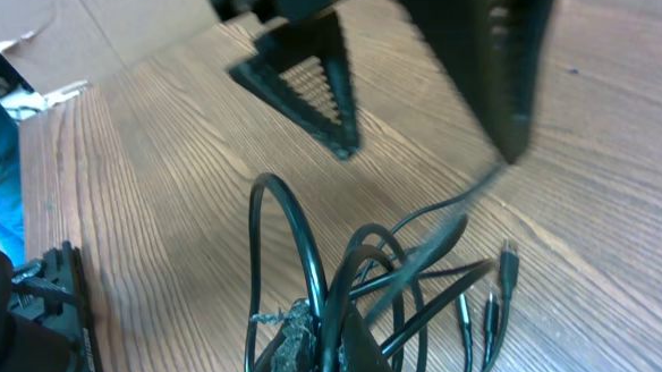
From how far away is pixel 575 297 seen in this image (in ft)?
0.89

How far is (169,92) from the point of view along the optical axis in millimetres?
607

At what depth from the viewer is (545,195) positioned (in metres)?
0.33

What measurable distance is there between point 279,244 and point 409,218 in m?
0.13

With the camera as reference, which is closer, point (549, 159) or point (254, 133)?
point (549, 159)

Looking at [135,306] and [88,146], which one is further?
[88,146]

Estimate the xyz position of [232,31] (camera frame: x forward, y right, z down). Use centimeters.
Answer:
(71.5, -19.0, -30.2)

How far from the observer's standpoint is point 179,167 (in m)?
0.47

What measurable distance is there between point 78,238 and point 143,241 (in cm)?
9.1

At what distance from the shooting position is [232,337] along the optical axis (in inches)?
12.14

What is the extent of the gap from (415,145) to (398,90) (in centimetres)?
10.9

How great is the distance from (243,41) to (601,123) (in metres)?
0.57

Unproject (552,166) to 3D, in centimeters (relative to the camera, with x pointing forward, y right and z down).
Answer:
(35.0, 21.4, -1.9)

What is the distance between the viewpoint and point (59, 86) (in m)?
0.67

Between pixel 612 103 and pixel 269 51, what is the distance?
15.41 inches

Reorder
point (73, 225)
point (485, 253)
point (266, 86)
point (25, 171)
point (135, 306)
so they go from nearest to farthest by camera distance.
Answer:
point (266, 86)
point (485, 253)
point (135, 306)
point (73, 225)
point (25, 171)

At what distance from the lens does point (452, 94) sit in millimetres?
449

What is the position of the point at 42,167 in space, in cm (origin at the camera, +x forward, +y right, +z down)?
(54.4, -42.7, -2.8)

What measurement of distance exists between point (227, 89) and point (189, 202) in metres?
0.23

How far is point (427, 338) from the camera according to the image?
0.891 feet

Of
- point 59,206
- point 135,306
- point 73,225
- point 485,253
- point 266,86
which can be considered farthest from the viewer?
point 59,206

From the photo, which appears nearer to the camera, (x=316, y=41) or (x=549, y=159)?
(x=316, y=41)

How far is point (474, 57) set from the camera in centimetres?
9.2
